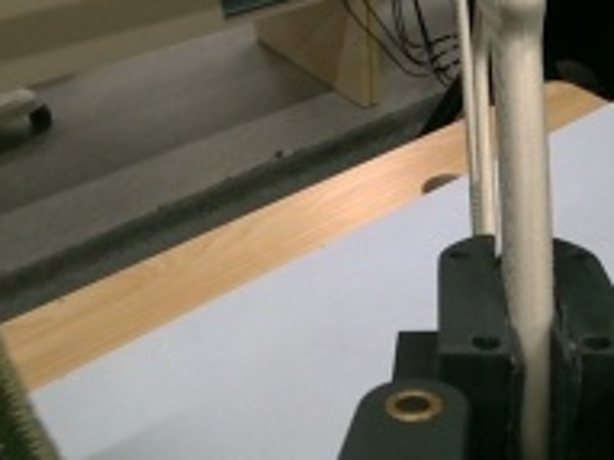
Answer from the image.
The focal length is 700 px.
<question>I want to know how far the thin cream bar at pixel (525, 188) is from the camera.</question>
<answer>0.081 meters</answer>
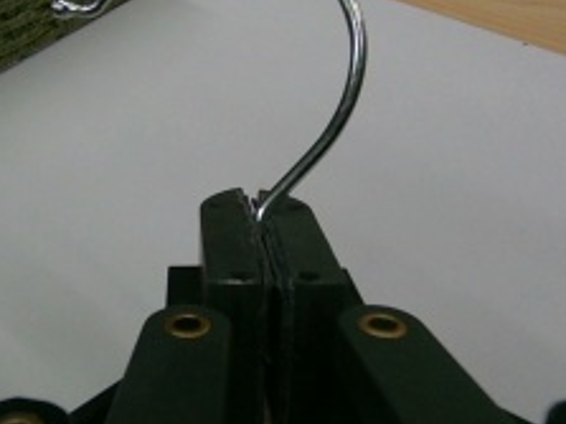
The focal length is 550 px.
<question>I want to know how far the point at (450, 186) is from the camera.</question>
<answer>0.244 meters</answer>
